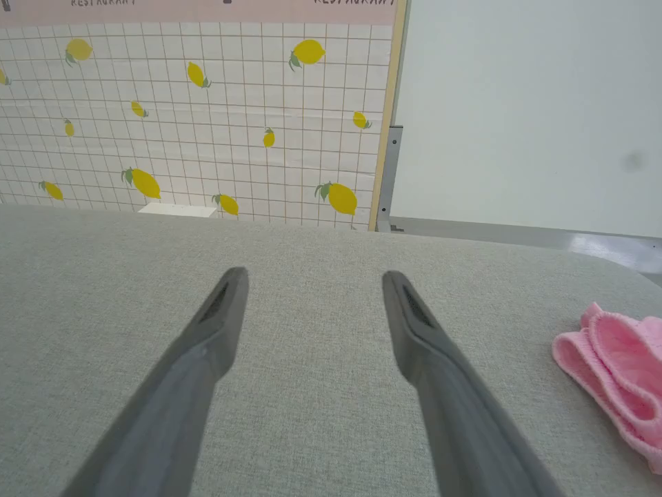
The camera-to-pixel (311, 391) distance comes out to 234 millimetres.
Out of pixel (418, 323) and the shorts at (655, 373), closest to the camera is pixel (418, 323).
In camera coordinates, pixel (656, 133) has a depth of 974 millimetres.
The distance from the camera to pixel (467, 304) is 329 millimetres.
